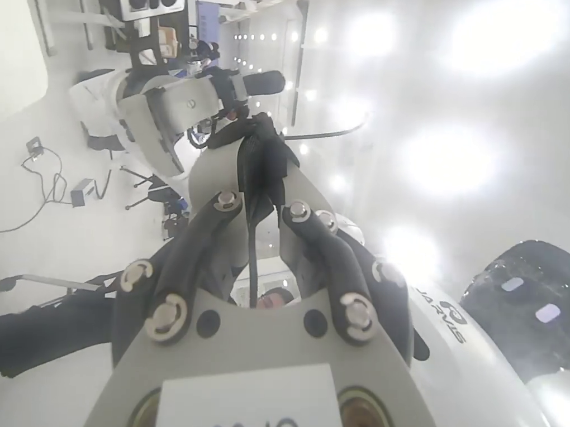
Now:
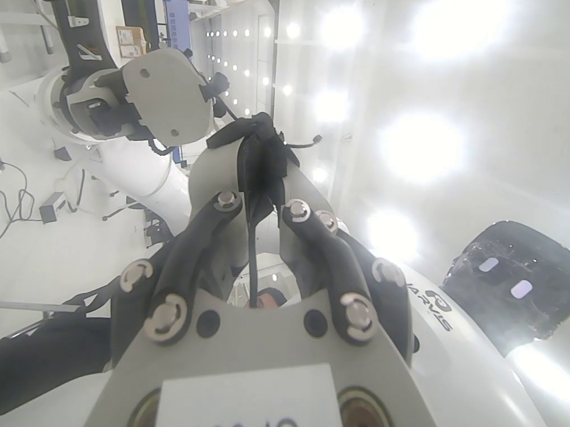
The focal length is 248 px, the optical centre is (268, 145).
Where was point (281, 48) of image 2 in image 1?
[307, 53]
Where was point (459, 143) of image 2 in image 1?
[491, 159]
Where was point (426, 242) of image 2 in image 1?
[448, 262]
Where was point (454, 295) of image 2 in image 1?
[472, 311]
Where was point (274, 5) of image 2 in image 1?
[303, 10]
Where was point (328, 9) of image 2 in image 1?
[358, 15]
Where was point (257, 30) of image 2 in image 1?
[284, 35]
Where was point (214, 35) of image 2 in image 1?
[242, 38]
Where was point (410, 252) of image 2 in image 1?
[429, 266]
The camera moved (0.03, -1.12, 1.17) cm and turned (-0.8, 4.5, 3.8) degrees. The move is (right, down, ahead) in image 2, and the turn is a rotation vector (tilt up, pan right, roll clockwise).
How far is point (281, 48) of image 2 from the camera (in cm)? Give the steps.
Match in image 1: (307, 53)
Lens distortion: small
With the camera's turn undone = (307, 53) rotated by (0.8, -4.5, -3.8) degrees = (281, 48)
Disparity in x = 281 - 281 = 0 px, too small to triangulate
Depth ≈ 591.2 cm
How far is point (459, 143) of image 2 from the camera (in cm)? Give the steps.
Match in image 1: (491, 159)
Lens distortion: small
With the camera's turn undone = (491, 159) rotated by (0.8, -4.5, -3.8) degrees = (458, 142)
Disparity in x = 458 - 459 = -1 px, too small to triangulate
Depth ≈ 338.9 cm
